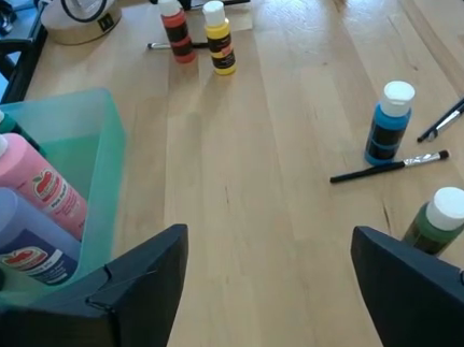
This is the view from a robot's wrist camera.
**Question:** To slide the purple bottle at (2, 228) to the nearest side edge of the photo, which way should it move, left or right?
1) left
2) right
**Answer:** 1)

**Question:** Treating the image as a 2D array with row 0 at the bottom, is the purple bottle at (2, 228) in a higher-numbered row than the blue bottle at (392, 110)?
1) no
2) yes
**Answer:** 1)

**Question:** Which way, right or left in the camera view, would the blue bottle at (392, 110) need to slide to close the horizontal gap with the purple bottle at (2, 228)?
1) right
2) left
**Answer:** 2)

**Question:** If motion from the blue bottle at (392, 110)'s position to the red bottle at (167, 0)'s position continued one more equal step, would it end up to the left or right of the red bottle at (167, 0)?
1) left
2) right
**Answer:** 1)

